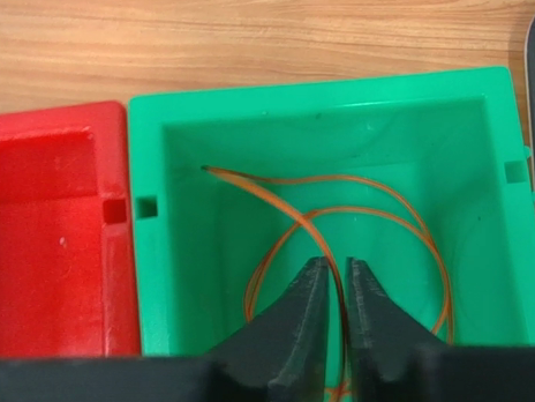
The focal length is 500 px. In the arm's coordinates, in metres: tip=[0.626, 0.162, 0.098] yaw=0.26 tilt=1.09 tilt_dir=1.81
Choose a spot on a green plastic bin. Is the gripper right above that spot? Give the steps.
Green plastic bin: pixel (421, 133)
Going straight down, the gripper lands at: (332, 285)
Gap right in the picture ≈ 0.033 m
Gap up in the picture ≈ 0.052 m
Picture right, in the arm's axes = (cos(yaw), sin(yaw)) = (cos(0.26), sin(0.26)) = (0.966, 0.257)
Picture up, in the arm's axes = (-sin(yaw), cos(yaw)) = (-0.257, 0.966)
Move = gap right · picture right + gap up · picture up = 0.033 · (0.966, 0.257) + 0.052 · (-0.257, 0.966) = (0.019, 0.059) m
New position = tip + move = (0.626, 0.162) + (0.019, 0.059) = (0.645, 0.221) m
Length of the move = √(0.019² + 0.059²) = 0.062 m
Lined up (within 0.02 m)? 0.062 ≥ 0.02, so no
